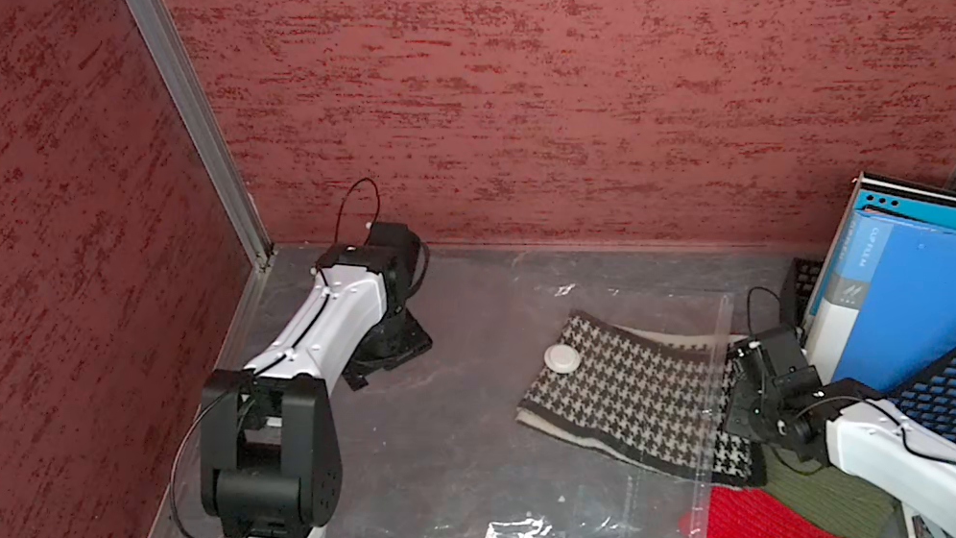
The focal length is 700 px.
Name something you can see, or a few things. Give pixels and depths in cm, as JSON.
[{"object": "teal notebook", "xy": [909, 198], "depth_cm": 87.9}]
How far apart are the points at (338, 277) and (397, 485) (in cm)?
38.0
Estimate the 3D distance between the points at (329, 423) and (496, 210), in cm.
69.8
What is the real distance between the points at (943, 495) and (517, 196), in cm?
81.7
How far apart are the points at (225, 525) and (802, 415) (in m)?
0.51
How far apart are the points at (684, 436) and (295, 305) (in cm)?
67.2
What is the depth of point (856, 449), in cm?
60.7
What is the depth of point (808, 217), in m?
1.20
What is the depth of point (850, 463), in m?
0.62
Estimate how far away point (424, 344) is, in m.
0.89
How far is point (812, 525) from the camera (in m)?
0.91
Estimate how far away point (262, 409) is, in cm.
56.9
